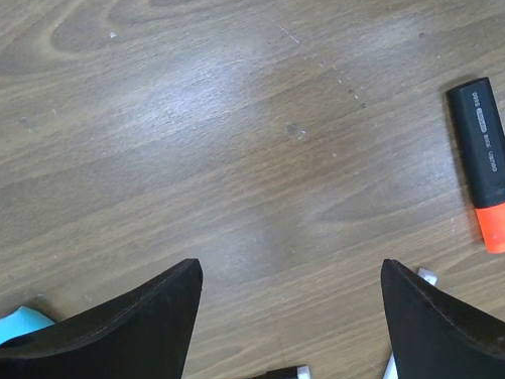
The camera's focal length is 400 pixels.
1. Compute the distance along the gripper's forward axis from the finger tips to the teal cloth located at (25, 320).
Roughly 2.2 centimetres.
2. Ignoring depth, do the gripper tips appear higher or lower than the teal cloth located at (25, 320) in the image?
Higher.
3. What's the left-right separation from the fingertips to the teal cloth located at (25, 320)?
16.3 centimetres to the left.
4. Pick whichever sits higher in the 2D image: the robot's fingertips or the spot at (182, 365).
The robot's fingertips.
